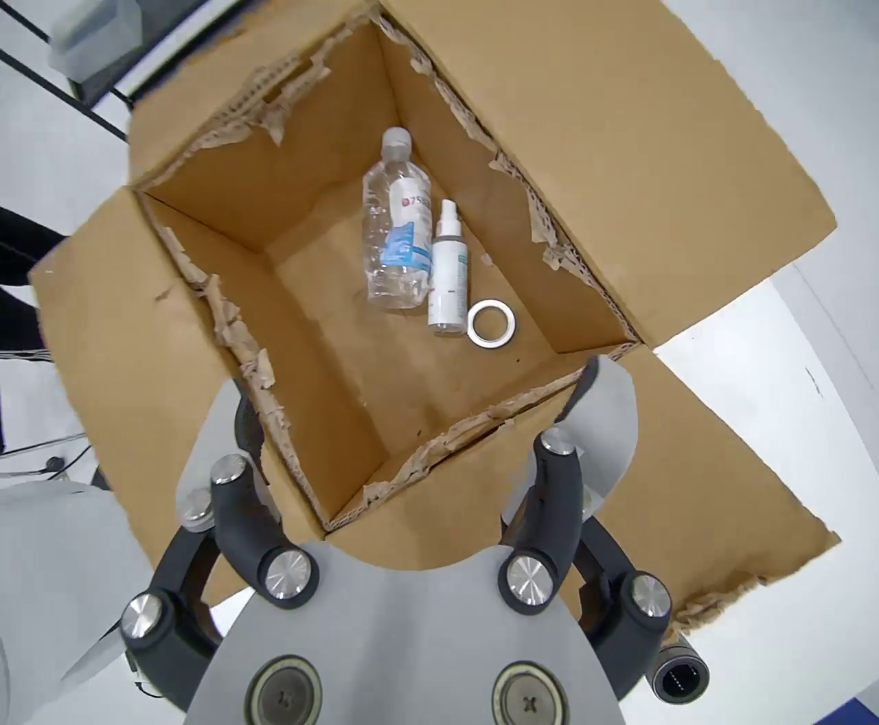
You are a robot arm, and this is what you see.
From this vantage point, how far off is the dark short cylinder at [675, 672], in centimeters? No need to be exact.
26 centimeters.

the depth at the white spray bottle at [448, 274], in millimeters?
325 millimeters.

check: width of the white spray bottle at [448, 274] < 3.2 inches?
Yes.

